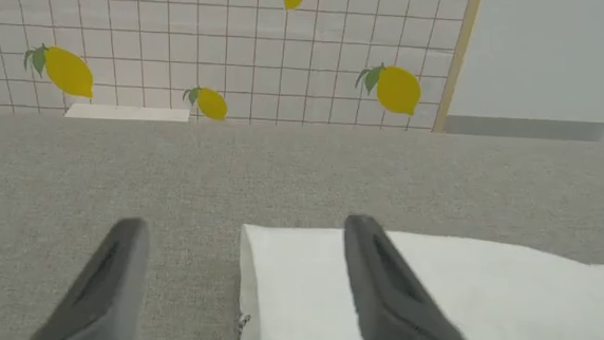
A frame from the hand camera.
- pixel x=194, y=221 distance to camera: 30.9 cm.
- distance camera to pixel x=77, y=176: 34.2 cm.
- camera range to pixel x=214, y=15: 88.3 cm.
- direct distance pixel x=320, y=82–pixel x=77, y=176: 67.2 cm.
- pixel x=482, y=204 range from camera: 36.3 cm.
